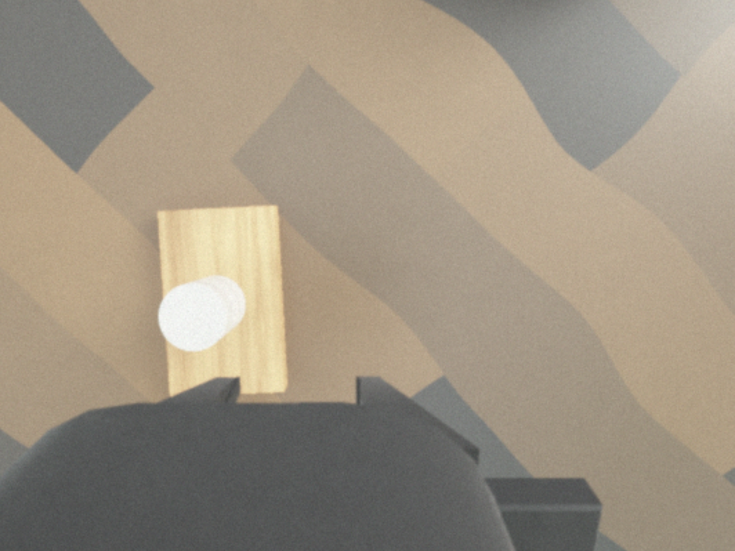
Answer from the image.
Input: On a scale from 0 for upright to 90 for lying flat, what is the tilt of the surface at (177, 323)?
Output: 90°
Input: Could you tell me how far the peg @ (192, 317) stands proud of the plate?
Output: 1.1 in
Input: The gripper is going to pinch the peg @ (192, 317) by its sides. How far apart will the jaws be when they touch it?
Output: 1.0 in
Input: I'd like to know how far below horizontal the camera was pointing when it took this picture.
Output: 84°
